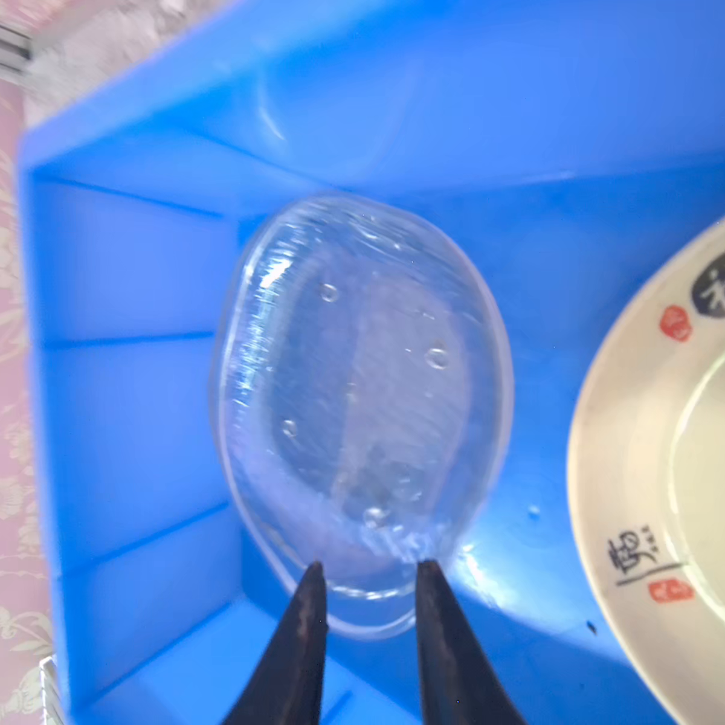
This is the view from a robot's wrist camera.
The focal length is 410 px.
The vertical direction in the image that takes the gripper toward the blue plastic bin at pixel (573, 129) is up.
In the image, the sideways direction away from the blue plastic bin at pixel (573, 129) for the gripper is left.
